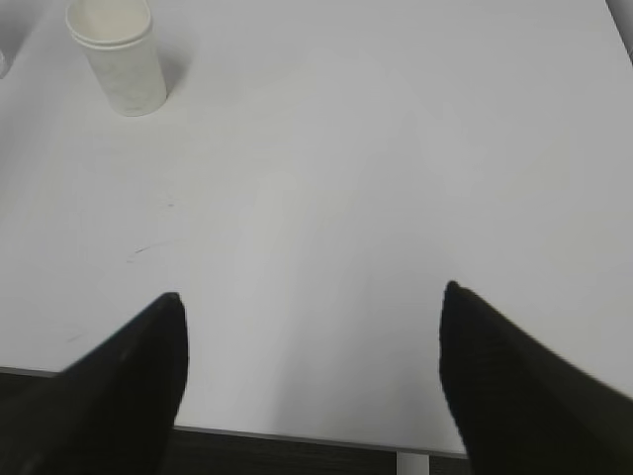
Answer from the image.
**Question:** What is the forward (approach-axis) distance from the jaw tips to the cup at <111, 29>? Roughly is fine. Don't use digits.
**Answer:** Thirty-seven centimetres.

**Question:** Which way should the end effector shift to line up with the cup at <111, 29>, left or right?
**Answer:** Left.

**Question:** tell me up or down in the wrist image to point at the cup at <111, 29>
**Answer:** Up.

